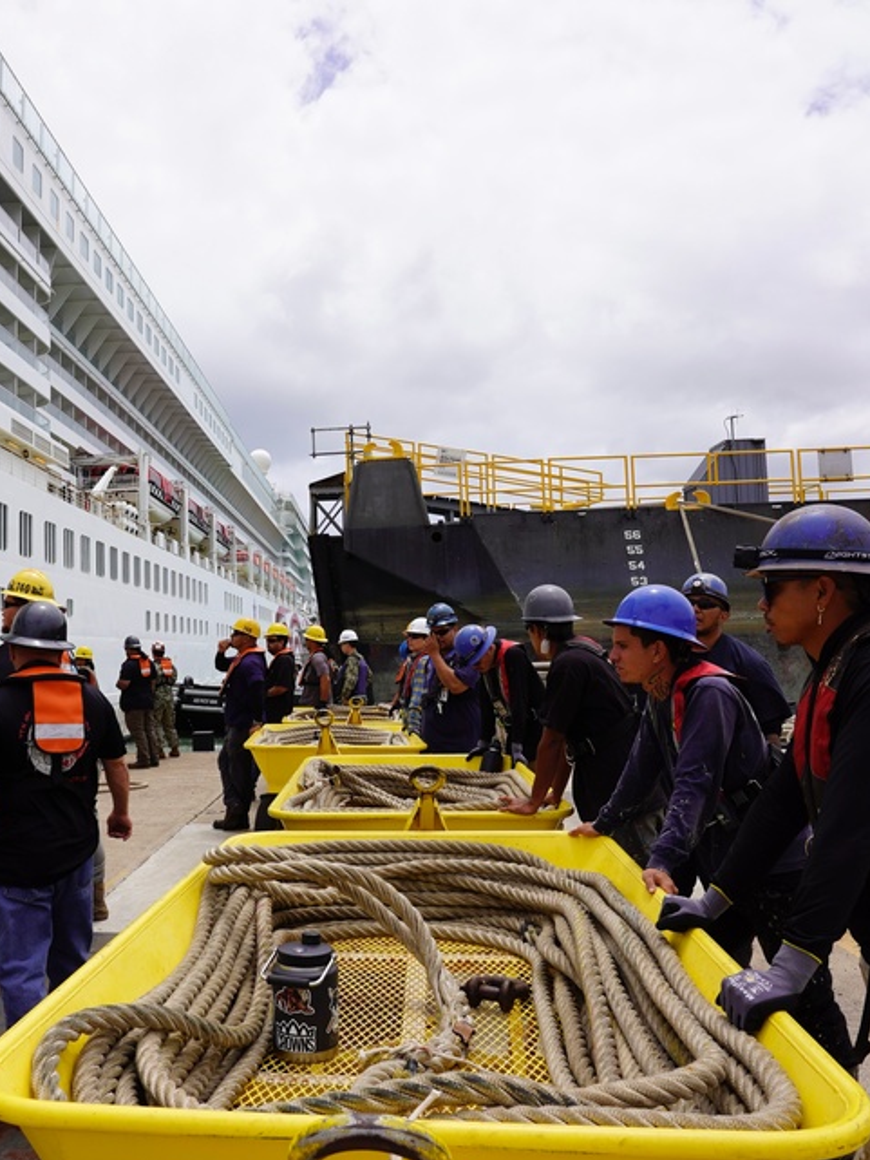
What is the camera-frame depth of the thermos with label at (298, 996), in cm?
185.8
